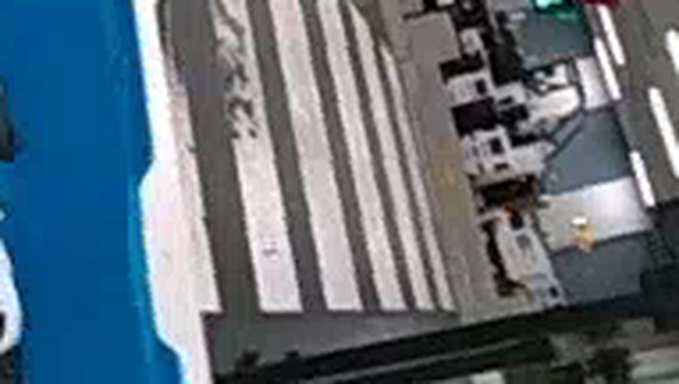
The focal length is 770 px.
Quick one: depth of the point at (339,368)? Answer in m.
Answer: 1.604 metres.
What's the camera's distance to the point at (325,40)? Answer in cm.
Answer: 436.9 centimetres.
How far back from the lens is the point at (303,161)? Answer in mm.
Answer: 3482 millimetres.
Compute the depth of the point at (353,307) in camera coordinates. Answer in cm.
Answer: 370.4 centimetres.
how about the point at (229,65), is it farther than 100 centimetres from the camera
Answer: Yes.
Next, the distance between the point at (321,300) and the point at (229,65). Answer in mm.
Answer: 1064 millimetres.
